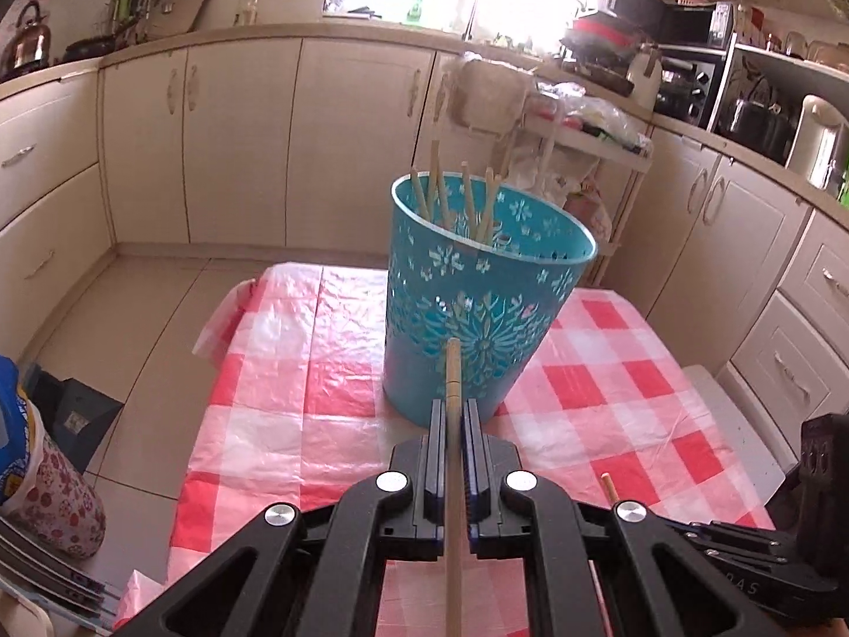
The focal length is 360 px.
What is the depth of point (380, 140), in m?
0.927
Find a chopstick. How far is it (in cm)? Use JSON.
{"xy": [453, 523], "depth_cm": 10.9}
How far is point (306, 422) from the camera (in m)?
0.239
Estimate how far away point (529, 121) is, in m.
0.795
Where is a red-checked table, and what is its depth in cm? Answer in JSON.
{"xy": [614, 407], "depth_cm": 32.1}
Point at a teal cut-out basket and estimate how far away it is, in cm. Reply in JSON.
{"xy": [480, 313], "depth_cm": 18.6}
